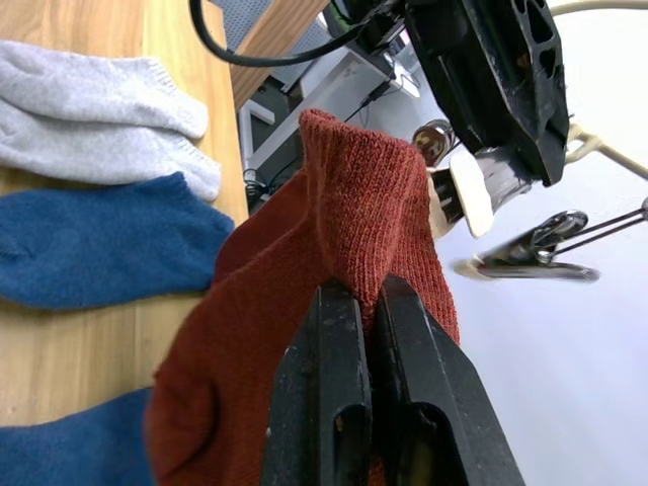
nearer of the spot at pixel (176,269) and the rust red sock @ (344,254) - the rust red sock @ (344,254)
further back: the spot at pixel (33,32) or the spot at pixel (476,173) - the spot at pixel (33,32)
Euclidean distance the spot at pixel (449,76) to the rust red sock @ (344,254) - 0.08 metres
